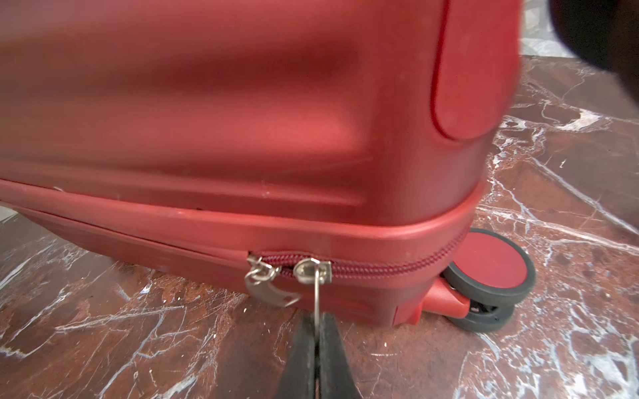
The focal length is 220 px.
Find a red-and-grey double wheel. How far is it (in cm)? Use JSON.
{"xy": [491, 273], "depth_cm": 14.8}
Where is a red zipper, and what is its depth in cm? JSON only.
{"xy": [347, 269], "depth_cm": 9.8}
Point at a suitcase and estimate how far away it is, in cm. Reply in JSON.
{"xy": [216, 135], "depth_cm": 7.2}
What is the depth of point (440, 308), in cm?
15.2
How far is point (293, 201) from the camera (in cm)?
8.3
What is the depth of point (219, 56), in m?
0.060
